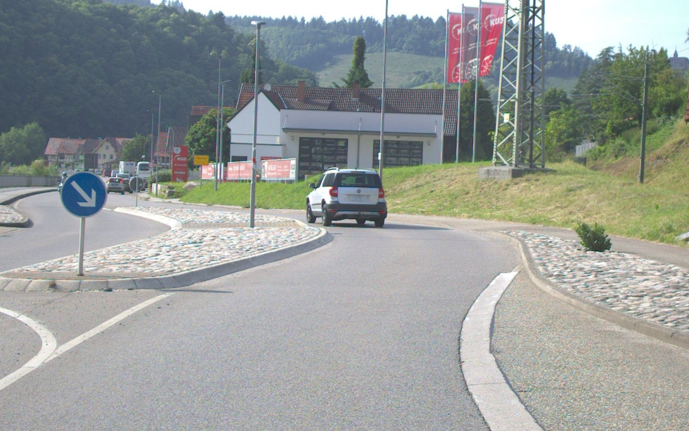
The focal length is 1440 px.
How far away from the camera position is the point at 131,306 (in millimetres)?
15808

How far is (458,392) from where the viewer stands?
1005 centimetres

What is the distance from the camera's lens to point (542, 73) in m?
50.6

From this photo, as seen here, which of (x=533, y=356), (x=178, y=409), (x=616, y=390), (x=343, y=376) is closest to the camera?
(x=178, y=409)

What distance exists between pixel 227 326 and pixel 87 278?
15.8 ft

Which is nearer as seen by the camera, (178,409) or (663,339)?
(178,409)

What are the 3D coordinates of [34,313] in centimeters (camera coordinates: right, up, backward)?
(-323, -102, -1509)

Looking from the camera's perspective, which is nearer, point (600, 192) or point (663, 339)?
point (663, 339)

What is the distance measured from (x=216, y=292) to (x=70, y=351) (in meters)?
5.68

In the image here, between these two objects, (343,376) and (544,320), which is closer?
(343,376)

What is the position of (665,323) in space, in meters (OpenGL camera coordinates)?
(3.03, -1.01, -13.56)

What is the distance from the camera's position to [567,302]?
660 inches

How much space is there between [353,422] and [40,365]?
11.6 feet

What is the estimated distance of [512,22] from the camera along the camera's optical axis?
200 ft

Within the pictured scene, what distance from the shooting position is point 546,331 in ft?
44.8

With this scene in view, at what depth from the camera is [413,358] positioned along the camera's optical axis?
11.6 metres

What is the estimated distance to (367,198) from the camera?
4001cm

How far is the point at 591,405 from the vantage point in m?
9.27

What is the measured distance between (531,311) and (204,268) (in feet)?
19.0

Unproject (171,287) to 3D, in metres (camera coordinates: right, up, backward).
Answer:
(-2.25, -0.93, -18.78)

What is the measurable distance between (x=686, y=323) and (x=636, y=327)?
678mm

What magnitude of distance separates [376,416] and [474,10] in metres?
57.1

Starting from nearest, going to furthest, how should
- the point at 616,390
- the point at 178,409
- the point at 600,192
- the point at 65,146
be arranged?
the point at 178,409
the point at 616,390
the point at 65,146
the point at 600,192
